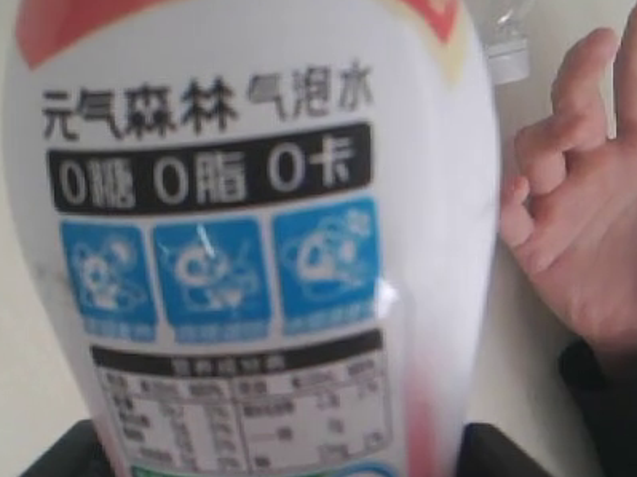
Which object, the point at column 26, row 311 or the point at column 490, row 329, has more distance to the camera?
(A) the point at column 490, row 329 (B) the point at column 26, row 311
(A)

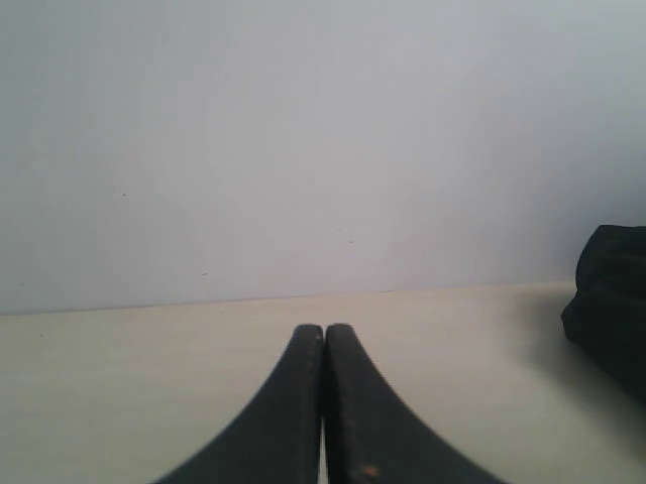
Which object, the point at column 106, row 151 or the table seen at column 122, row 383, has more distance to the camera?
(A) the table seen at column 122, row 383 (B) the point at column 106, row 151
(B)

